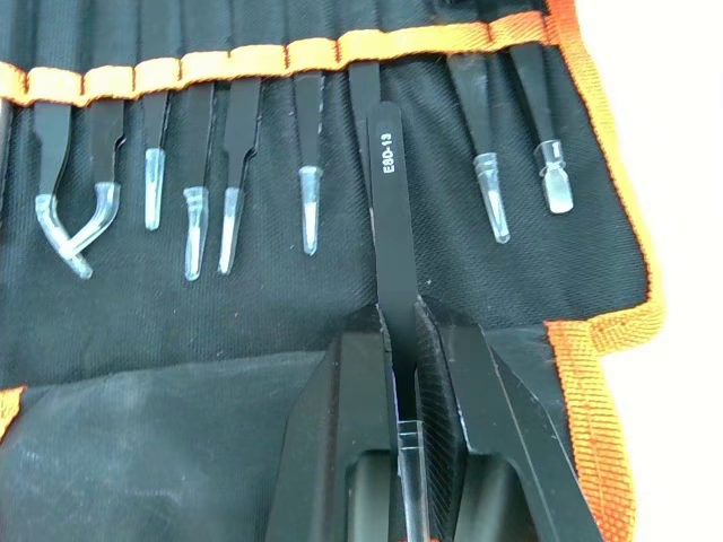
Q: how far away is the point at (x=583, y=367) from the camera in this shot
Give it in mm.
A: approx. 102 mm
Q: Work out how far the point at (x=60, y=180) is from the camera's viewpoint. Give it in mm.
A: approx. 127 mm
Q: How far does the point at (x=149, y=250) sit from the point at (x=583, y=367), in mm?
A: approx. 115 mm
Q: What's the distance from my viewpoint to the point at (x=296, y=203), in mm?
A: approx. 124 mm
Q: Checking: how far is the point at (x=87, y=40) from my camera right now, in mm?
A: approx. 142 mm
